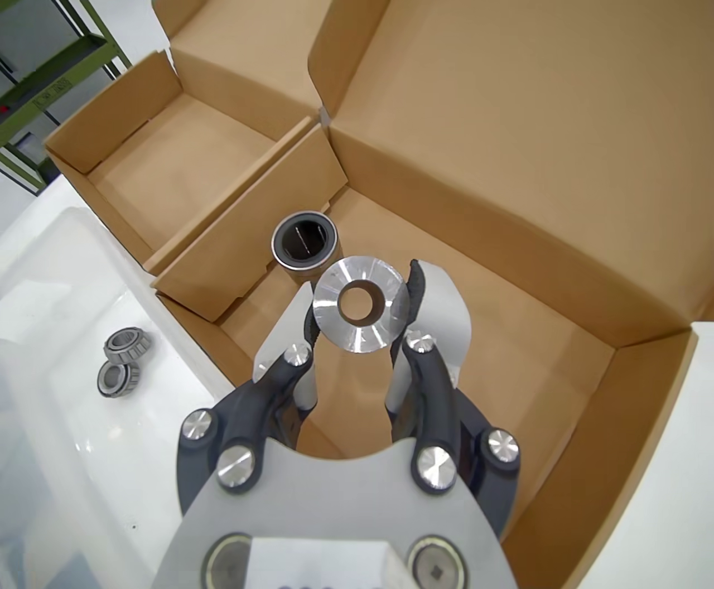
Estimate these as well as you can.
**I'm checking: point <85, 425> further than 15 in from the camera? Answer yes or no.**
No

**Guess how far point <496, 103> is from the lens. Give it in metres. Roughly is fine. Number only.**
0.17

